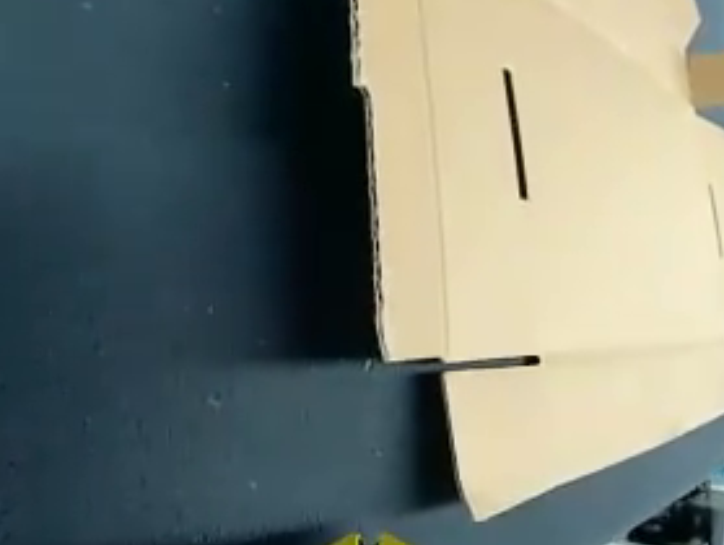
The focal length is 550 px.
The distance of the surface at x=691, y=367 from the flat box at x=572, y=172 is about 118 mm.
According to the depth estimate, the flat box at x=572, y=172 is 176 mm from the camera.
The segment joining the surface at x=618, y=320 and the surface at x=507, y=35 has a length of 107 mm.
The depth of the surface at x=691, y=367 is 218 mm.
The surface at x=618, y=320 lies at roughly 184 mm from the camera.
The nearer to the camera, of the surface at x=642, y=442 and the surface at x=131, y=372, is the surface at x=131, y=372.
